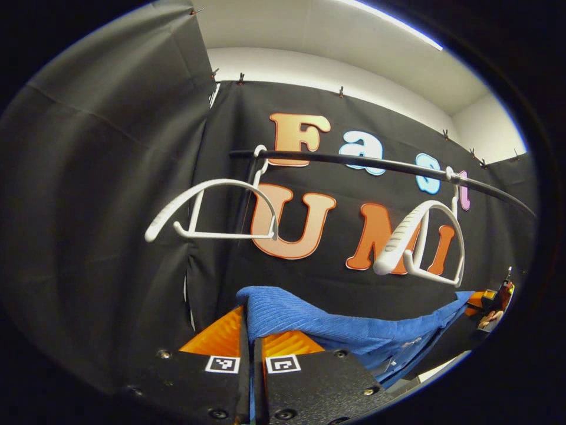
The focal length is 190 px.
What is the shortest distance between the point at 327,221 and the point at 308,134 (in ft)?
1.491

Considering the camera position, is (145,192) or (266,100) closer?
(145,192)

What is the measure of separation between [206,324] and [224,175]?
92.0 centimetres

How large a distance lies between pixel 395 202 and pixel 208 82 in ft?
3.772

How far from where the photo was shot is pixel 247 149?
31.91 inches

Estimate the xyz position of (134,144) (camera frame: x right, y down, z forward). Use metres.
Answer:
(-0.396, -0.218, 0.365)

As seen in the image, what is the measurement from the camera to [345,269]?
750 mm

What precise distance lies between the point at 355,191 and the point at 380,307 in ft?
2.144

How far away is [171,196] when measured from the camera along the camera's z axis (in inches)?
25.13

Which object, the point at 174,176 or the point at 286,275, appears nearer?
the point at 174,176

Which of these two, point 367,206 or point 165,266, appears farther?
point 367,206

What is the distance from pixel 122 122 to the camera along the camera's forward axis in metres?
0.283

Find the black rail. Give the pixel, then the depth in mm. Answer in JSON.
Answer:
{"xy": [378, 164], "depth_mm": 266}

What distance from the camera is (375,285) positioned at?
0.742 m

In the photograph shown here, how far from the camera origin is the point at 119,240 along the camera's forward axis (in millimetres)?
371

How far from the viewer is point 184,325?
2.464 feet

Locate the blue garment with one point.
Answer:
(342,327)

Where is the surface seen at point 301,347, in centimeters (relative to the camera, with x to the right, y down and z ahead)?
(1.4, 8.4, 7.8)

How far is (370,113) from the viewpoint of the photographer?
85.3 centimetres
